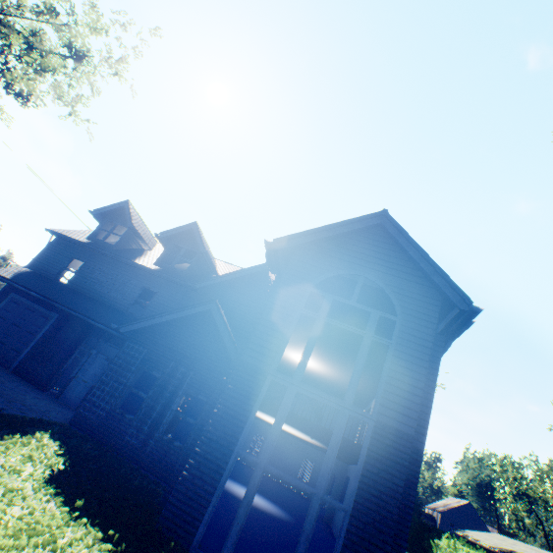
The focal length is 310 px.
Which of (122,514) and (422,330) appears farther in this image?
(422,330)

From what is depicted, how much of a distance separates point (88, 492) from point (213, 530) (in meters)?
3.11

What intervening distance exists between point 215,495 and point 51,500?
10.0 feet

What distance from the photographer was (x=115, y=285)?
16.7m

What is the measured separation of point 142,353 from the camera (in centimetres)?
1199

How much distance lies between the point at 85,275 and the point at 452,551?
1186 inches

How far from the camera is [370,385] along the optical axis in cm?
1638

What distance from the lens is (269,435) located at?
6.88 meters

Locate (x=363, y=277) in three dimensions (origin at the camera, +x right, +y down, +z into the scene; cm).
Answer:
(243, 2, 863)

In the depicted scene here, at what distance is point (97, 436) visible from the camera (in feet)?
35.0

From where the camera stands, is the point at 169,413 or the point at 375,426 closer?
the point at 375,426

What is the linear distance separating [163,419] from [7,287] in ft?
43.2

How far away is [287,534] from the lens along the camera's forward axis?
11.2 metres

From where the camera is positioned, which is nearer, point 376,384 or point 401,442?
point 401,442

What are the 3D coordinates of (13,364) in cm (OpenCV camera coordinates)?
(-1214, 407, 1498)

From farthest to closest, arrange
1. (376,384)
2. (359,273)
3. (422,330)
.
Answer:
(376,384), (359,273), (422,330)

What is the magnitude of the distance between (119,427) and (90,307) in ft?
22.3

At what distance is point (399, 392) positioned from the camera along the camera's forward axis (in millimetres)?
7054

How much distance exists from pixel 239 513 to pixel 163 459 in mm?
4941

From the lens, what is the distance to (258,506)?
13480 millimetres

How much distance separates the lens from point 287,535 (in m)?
11.0

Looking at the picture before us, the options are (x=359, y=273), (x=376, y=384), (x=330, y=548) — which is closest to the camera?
(x=359, y=273)

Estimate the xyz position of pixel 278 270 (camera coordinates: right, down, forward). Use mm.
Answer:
(77, -191, 9735)
